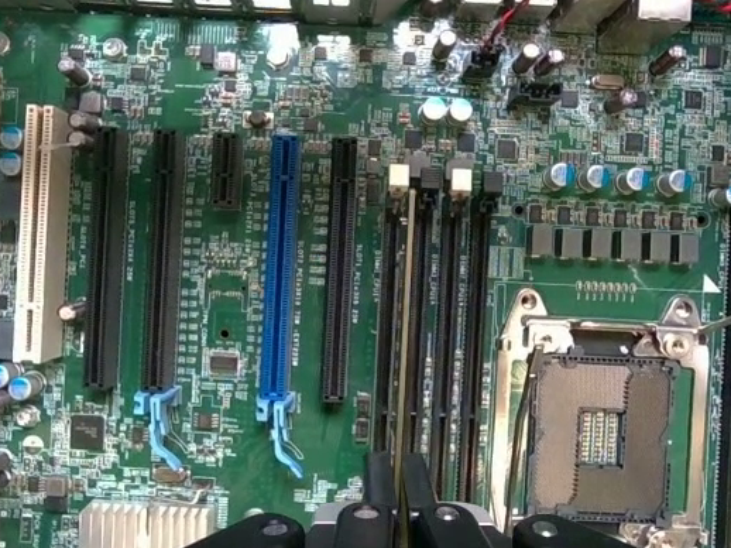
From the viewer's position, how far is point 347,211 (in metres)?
0.191

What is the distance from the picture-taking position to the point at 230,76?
0.643ft

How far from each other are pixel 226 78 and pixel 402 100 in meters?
0.064

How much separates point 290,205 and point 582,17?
11.8 cm

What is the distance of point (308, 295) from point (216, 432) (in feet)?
0.193

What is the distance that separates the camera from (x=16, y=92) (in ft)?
0.631

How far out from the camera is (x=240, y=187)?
0.195 metres

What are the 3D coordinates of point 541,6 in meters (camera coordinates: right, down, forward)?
(0.059, -0.090, 0.184)

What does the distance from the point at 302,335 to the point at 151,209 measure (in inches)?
2.74

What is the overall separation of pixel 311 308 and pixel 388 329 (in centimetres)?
2.9

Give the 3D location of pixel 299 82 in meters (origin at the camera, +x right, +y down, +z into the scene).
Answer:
(-0.024, -0.069, 0.197)

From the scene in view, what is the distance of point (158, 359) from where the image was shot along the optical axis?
0.632ft

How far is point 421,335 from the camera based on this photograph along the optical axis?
7.73 inches

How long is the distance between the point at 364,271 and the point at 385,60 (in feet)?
0.251

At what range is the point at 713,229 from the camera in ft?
0.662

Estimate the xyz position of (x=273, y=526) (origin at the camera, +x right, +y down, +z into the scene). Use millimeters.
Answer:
(-17, 45, 101)

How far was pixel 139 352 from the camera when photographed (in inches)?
7.71

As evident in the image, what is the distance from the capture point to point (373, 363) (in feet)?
0.653
